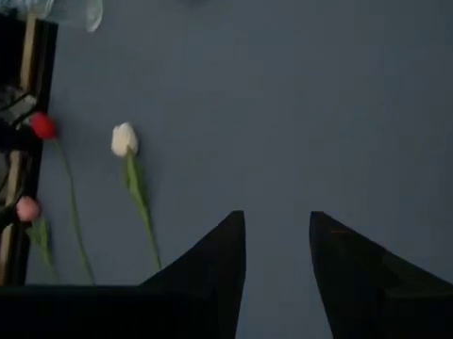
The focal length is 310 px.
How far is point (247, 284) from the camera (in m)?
0.305
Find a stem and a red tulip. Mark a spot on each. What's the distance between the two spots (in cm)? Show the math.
Stem: at (69, 170), depth ≈ 54.8 cm
Red tulip: at (43, 123), depth ≈ 54.6 cm
Gap in the image plane ≈ 9.6 cm
Depth gap = 54.8 - 54.6 = 0.2 cm
Total distance = √(gap in the image plane² + depth gap²) = √(9.6² + 0.2²) = 9.6 cm
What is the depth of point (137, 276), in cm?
41.8
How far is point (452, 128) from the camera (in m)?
0.203
